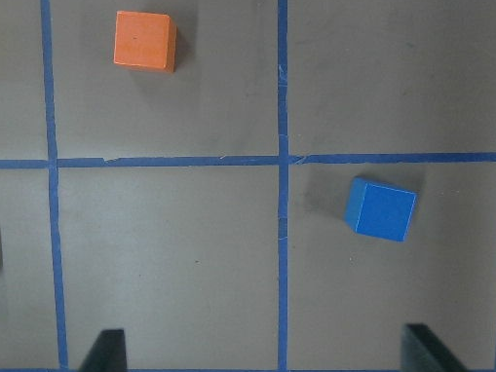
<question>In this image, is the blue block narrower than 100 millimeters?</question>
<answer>yes</answer>
